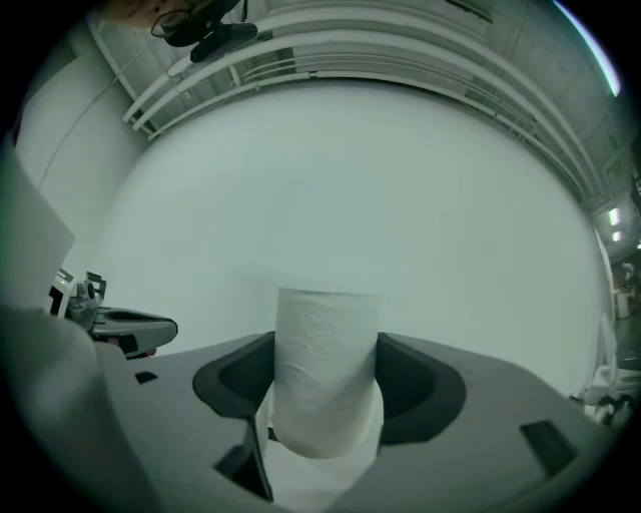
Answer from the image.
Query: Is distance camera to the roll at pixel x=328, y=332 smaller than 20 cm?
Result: yep
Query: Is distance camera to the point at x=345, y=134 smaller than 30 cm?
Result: nope
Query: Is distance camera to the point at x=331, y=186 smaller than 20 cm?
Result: nope
